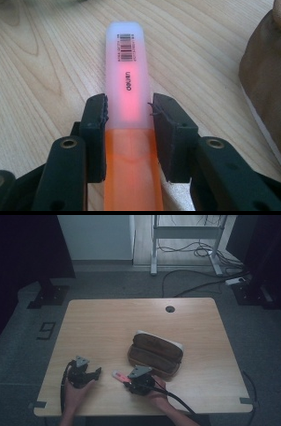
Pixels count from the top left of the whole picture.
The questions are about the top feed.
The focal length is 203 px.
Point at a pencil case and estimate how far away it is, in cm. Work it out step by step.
Location: (278, 80)
Edges: (273, 2), (273, 152)
Size in pixels = 152 - 2 = 150 px
Physical size ≈ 7.6 cm
Depth = focal length × physical size / size in pixels = 203 × 7.6 / 150 = 10.3 cm
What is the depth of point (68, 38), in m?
0.152
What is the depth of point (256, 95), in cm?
10.9
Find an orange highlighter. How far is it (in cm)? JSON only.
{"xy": [126, 80], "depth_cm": 9.7}
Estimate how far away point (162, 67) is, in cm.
13.4
